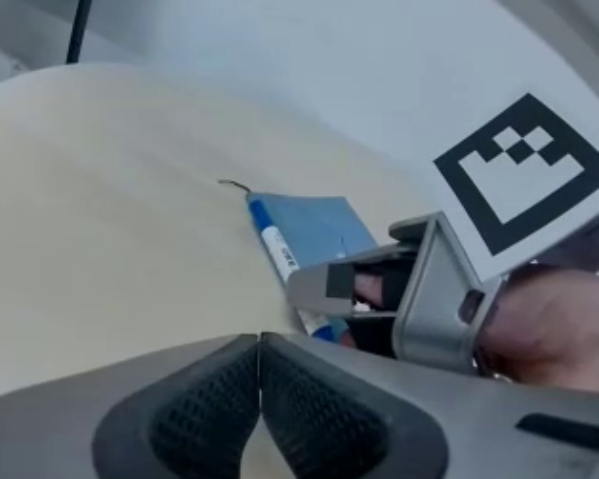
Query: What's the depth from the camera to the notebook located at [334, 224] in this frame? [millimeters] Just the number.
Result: 361
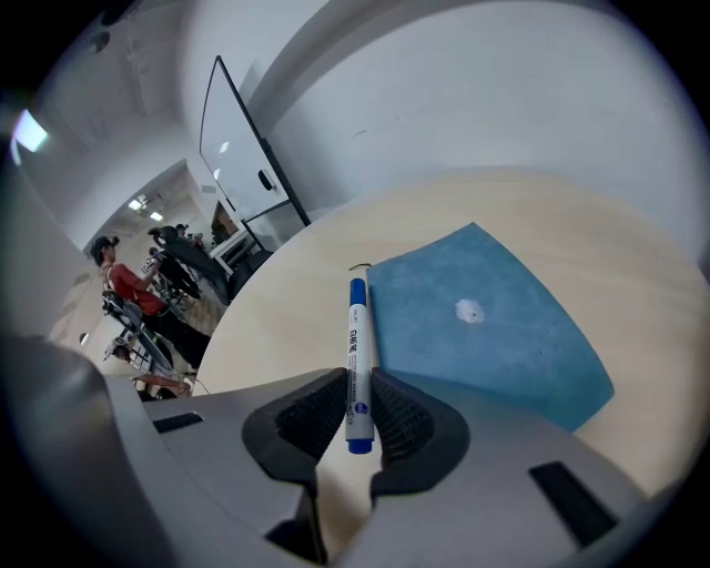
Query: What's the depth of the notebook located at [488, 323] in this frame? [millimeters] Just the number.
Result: 108
